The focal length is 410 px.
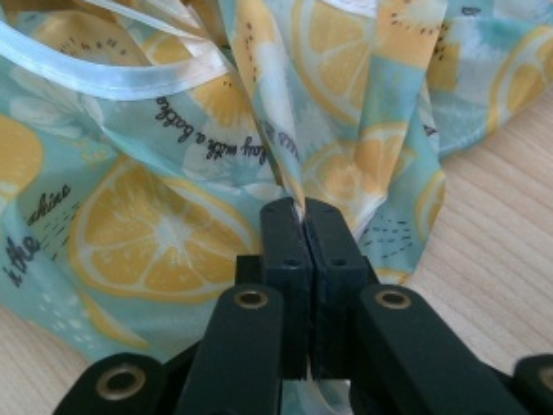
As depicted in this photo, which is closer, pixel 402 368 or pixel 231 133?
pixel 402 368

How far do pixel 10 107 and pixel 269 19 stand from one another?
7.6 centimetres

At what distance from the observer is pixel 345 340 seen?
0.259 ft

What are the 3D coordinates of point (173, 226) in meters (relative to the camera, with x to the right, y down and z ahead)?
(-0.028, 0.005, 0.111)

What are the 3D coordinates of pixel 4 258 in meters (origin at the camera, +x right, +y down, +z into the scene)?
(-0.060, 0.011, 0.088)

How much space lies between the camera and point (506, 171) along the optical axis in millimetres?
143

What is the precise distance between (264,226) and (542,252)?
96 mm

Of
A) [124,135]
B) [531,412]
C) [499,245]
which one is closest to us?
[531,412]

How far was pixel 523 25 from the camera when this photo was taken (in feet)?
0.427

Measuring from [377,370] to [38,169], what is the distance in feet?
0.273

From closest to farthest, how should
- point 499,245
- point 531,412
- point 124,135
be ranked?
point 531,412 → point 124,135 → point 499,245

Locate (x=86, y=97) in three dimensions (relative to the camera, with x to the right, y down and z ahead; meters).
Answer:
(-0.050, -0.029, 0.107)

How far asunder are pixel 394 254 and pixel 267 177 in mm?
40

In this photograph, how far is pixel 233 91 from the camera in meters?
0.120

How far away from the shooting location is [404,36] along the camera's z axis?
0.115 meters

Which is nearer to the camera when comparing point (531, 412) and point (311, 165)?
point (531, 412)

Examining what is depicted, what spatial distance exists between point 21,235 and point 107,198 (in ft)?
0.076

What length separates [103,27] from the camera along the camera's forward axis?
5.52 inches

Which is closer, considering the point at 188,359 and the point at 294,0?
the point at 188,359

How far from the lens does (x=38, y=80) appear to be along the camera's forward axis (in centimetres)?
10.7

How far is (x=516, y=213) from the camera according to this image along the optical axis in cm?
13.7

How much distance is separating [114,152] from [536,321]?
13.1 centimetres

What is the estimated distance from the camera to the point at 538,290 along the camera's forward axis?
0.419 feet
